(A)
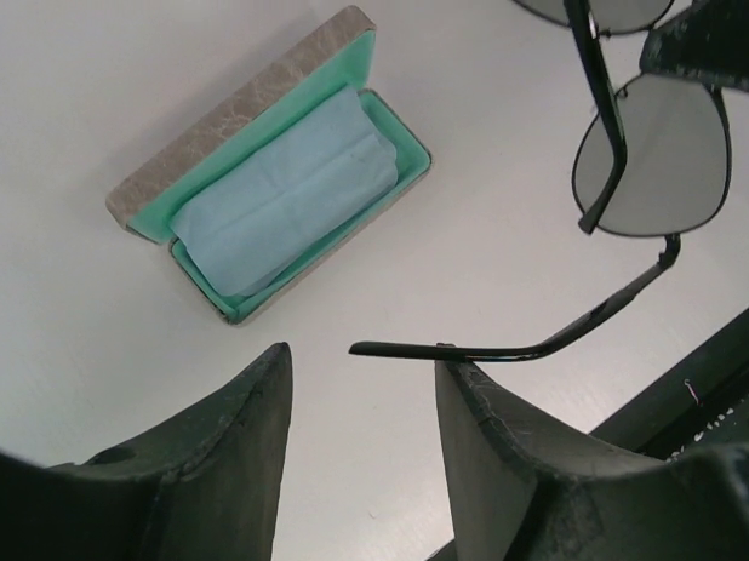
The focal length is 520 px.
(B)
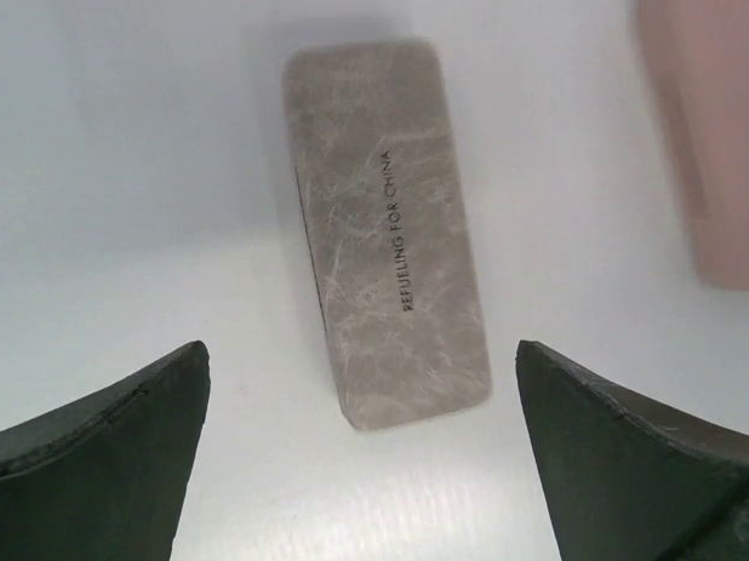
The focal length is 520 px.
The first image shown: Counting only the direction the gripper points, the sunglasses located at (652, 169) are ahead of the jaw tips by 0.069 m.
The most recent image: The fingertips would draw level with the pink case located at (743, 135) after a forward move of 0.136 m.
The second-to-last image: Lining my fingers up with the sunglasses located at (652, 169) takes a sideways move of 0.102 m right.
